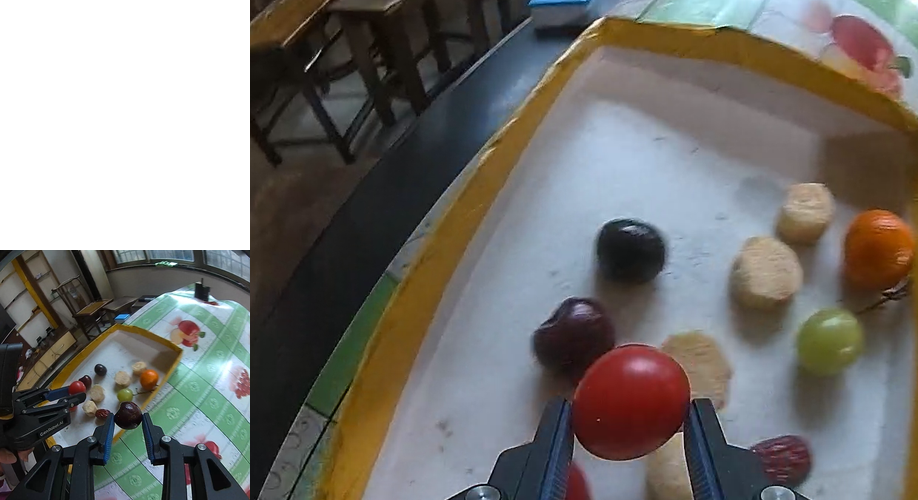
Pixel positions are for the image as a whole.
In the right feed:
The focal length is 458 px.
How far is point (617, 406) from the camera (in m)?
0.109
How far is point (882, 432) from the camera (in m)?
0.164
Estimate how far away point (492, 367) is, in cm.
16.4
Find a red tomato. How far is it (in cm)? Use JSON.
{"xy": [632, 402], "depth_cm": 10.9}
